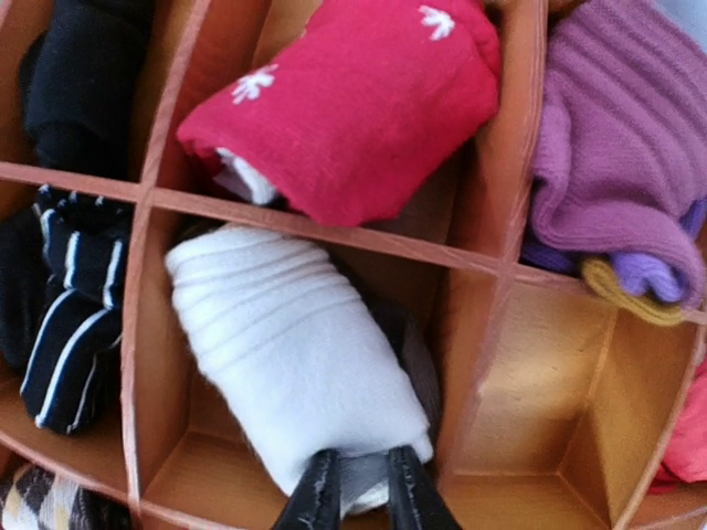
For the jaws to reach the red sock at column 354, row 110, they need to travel zero centimetres to the left, nine centimetres up and one centimetre forward.
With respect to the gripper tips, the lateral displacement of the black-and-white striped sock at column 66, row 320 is eight centimetres to the left.
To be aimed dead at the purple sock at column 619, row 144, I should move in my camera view up.
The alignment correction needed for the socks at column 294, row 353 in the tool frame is two centimetres to the left and three centimetres up.
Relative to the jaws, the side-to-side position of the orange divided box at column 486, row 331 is three centimetres to the right.
